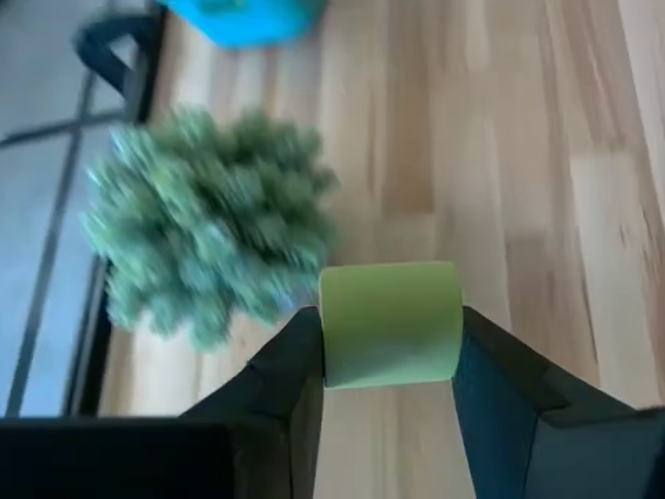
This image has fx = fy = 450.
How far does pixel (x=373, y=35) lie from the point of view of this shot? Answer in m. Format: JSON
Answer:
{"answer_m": 0.380}
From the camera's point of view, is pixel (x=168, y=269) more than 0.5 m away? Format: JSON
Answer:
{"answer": false}
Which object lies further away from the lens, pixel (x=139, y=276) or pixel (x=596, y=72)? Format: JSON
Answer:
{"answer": "pixel (x=596, y=72)"}
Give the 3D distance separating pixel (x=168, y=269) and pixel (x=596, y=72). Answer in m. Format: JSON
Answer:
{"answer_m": 0.299}
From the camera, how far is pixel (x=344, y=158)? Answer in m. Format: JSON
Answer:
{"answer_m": 0.352}
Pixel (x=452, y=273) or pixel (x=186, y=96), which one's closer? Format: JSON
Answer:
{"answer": "pixel (x=452, y=273)"}
